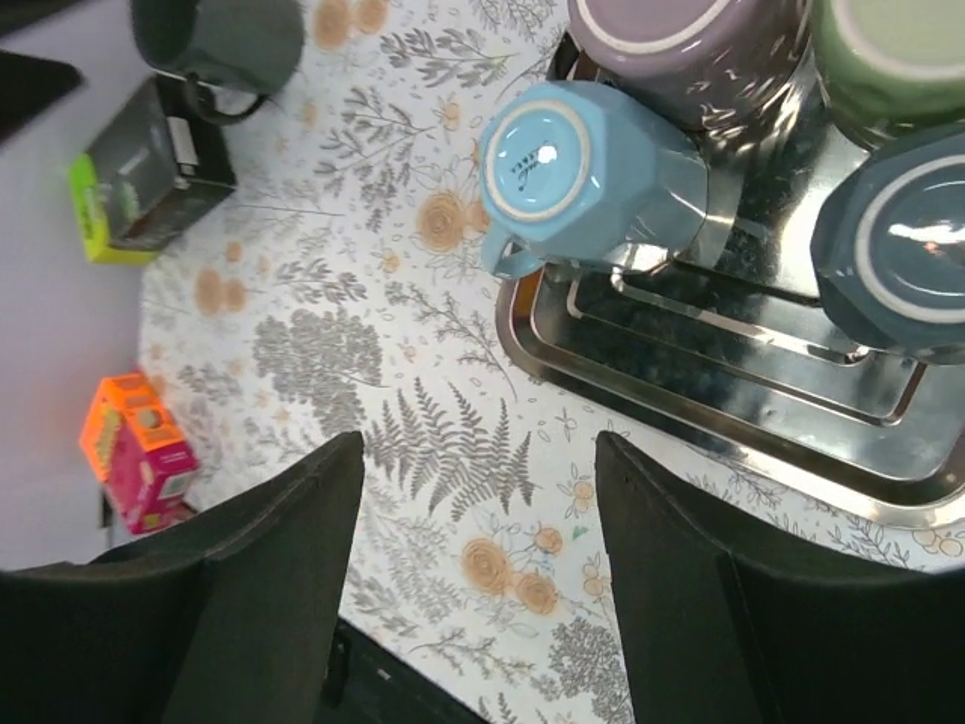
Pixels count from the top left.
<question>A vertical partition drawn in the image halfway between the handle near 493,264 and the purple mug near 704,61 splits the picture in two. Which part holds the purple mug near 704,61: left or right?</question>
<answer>right</answer>
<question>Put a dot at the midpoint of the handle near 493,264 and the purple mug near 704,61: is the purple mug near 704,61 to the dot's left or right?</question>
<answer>right</answer>
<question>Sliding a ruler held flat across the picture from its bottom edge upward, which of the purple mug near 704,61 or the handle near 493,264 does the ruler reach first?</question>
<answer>the handle</answer>
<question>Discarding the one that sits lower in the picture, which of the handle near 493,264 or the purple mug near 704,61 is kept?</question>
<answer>the purple mug</answer>
